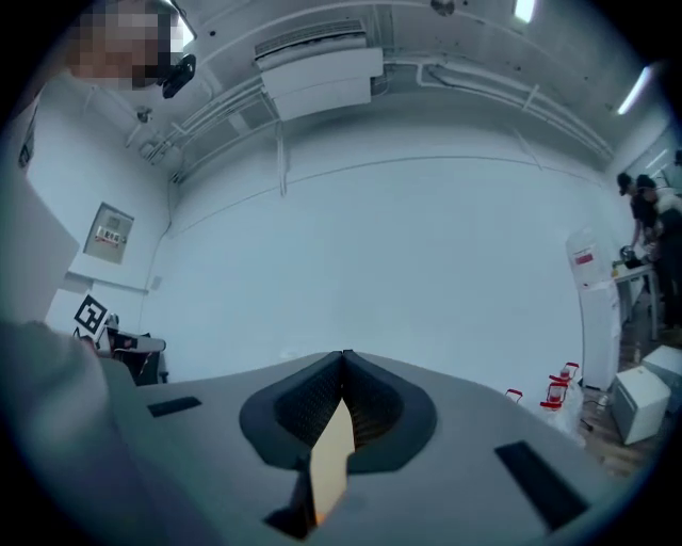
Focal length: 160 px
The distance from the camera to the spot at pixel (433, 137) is 1068 millimeters.
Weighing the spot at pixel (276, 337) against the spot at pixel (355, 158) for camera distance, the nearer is the spot at pixel (276, 337).
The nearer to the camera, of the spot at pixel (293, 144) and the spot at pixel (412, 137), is the spot at pixel (412, 137).
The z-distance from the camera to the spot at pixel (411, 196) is 954 millimeters.
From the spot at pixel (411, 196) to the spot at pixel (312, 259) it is 760 millimeters.
